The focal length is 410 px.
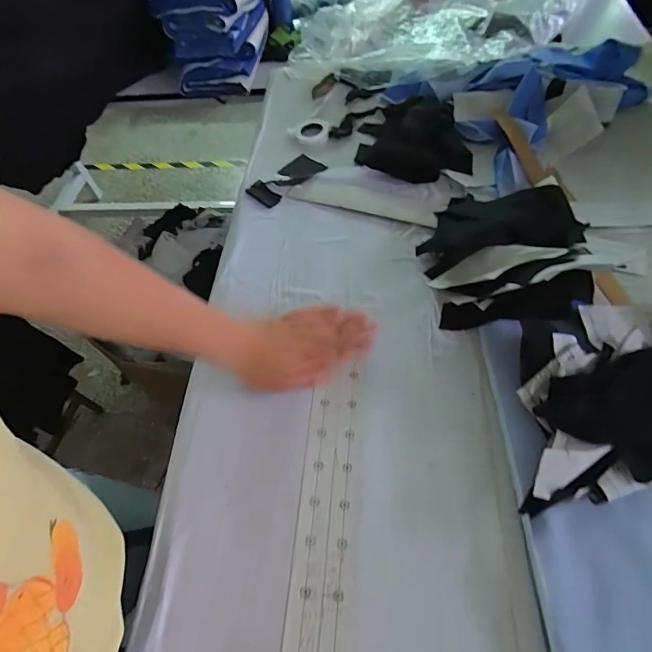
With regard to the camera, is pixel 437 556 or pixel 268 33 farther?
pixel 268 33

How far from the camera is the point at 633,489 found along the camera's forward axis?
13.67 inches

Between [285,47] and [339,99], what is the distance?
0.375 m

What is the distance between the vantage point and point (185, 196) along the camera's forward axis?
2.033 meters

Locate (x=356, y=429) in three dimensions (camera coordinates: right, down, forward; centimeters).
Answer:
(3.3, 11.0, 43.4)

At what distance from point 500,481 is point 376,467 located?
116 mm

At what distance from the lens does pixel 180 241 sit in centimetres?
109.2

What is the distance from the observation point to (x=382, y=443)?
42.4cm

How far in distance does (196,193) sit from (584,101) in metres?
1.765

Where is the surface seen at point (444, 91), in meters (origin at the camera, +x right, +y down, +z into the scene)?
(0.211, -0.417, 0.727)

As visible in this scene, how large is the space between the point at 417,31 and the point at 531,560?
3.346 feet

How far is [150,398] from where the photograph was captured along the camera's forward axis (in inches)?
54.82

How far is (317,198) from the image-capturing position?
623 mm

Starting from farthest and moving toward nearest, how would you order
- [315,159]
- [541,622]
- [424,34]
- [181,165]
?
[181,165] → [424,34] → [315,159] → [541,622]

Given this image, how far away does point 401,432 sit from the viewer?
42.6cm

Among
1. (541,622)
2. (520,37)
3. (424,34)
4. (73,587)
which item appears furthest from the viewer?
(424,34)

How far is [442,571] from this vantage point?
13.84 inches

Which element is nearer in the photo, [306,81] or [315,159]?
[315,159]

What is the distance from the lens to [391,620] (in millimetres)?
340

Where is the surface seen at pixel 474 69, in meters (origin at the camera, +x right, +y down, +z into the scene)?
(0.243, -0.421, 0.671)

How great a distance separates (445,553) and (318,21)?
959 mm

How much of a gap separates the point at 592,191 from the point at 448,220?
234mm

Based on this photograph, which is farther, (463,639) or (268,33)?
(268,33)
